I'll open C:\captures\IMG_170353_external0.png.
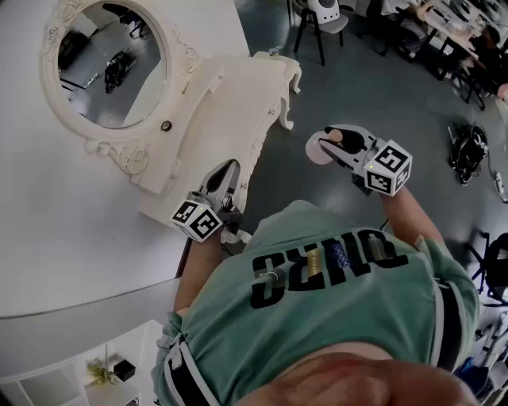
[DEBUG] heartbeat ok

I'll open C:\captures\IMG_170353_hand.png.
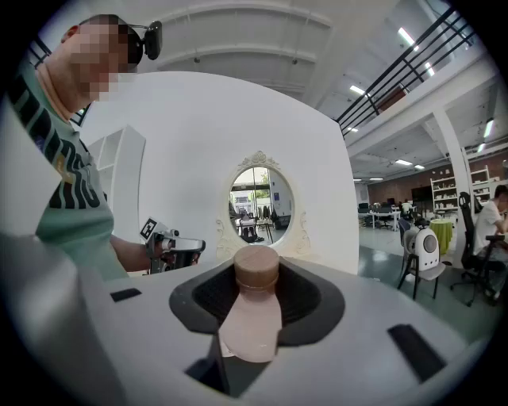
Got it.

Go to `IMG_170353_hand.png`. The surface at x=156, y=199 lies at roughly 70.2 cm from the camera.
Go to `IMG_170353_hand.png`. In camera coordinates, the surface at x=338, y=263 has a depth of 84.4 cm.
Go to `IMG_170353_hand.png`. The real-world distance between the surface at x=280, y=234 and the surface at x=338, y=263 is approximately 60.9 cm.
